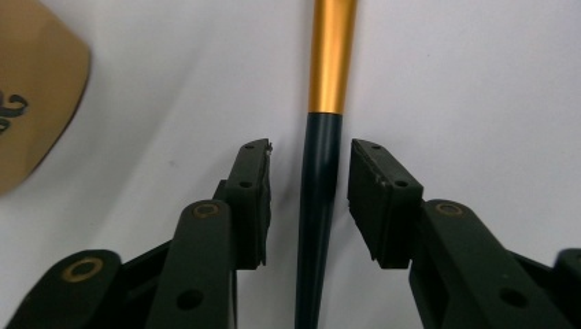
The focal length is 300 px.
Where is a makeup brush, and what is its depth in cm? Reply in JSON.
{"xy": [322, 170], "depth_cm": 9.4}
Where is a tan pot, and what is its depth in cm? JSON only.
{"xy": [33, 103], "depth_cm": 9.1}
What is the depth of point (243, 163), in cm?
8.5
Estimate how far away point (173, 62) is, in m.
0.112
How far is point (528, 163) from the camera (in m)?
0.114
